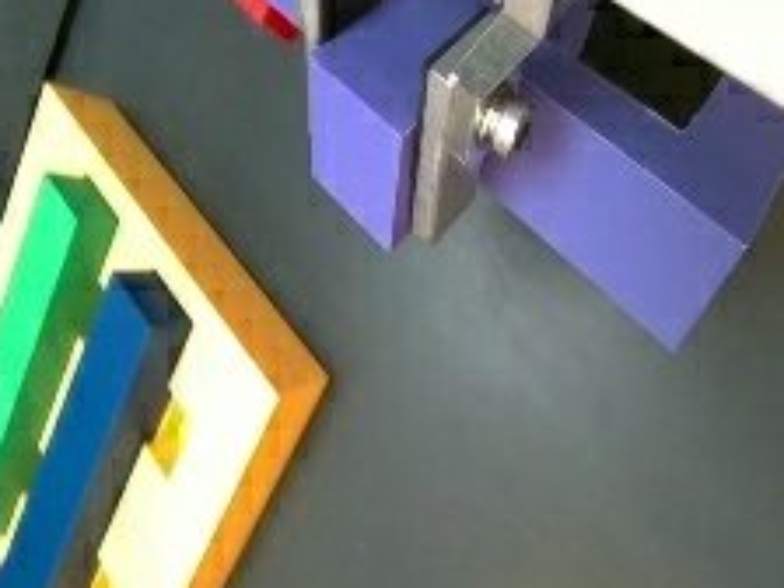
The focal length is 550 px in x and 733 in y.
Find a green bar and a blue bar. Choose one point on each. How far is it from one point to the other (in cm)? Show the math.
Green bar: at (50, 299), depth ~ 31.3 cm
Blue bar: at (117, 400), depth ~ 28.5 cm
Gap in the image plane ~ 6.3 cm
Depth gap = 31.3 - 28.5 = 2.8 cm
Distance = sqrt(gap in the image plane**2 + depth gap**2) = sqrt(6.3**2 + 2.8**2) = 6.9 cm
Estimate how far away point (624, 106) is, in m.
0.140
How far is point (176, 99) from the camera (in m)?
0.374
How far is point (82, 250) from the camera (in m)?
0.312
